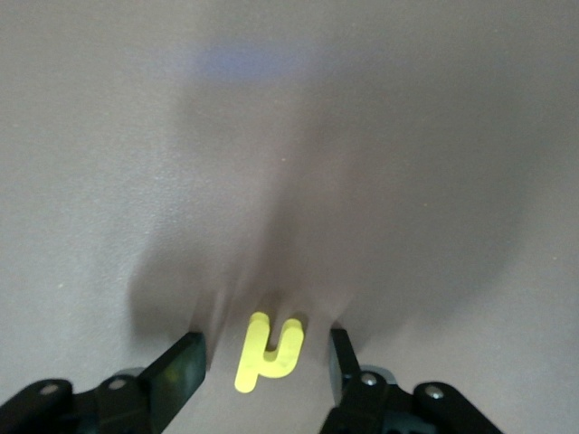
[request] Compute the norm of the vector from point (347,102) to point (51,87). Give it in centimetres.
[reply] About 10.9cm
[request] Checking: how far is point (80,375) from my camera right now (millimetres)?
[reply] About 148mm
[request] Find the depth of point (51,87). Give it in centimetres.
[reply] About 12.6cm
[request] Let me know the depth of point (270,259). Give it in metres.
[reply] About 0.143m
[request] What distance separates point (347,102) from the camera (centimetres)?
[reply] About 13.3cm
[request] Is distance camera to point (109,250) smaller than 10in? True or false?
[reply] True
